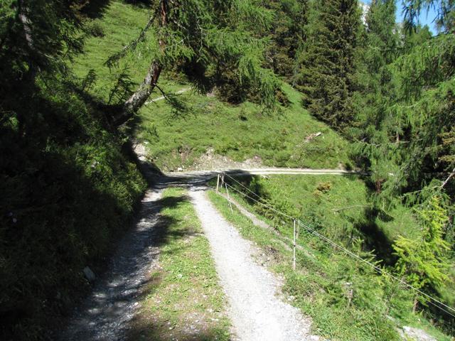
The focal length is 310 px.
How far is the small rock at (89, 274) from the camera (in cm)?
629.7
